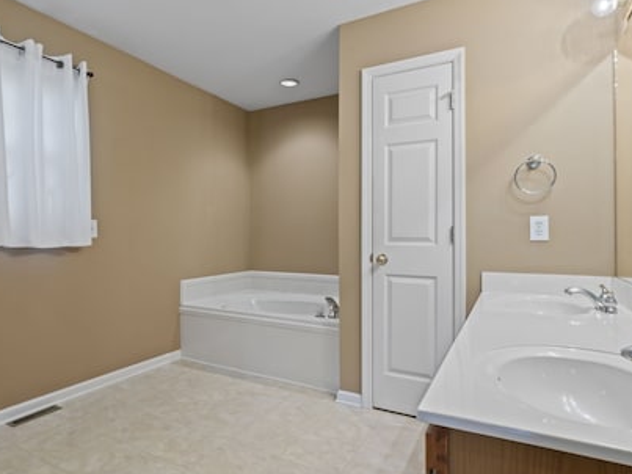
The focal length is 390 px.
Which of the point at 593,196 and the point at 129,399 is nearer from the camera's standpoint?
the point at 593,196

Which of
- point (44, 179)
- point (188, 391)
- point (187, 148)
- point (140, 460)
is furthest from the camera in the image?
point (187, 148)

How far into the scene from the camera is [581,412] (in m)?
1.06

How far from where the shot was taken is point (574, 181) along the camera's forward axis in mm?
2086

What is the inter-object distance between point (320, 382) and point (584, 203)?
189 cm

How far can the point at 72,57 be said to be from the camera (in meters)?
2.50

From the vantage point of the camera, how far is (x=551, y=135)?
6.99ft

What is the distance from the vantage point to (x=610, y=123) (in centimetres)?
203

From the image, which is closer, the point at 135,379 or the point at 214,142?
the point at 135,379

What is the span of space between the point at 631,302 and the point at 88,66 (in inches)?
132

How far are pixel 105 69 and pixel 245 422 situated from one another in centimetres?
261

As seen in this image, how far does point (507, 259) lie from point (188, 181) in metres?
2.64

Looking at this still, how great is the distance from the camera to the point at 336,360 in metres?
2.73

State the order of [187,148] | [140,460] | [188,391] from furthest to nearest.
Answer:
[187,148], [188,391], [140,460]

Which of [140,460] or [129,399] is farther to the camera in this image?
[129,399]

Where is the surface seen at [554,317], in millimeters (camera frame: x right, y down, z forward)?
(861, 296, 1537)

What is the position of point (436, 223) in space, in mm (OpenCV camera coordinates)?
(684, -78, 2365)

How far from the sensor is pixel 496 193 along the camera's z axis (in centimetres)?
223

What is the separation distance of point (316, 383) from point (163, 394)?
1055 mm

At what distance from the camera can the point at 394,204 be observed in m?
2.47

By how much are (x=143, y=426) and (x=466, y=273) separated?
2023 millimetres

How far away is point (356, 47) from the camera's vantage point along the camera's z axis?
257cm

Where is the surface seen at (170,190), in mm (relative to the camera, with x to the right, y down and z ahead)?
(-1288, -404, 3313)
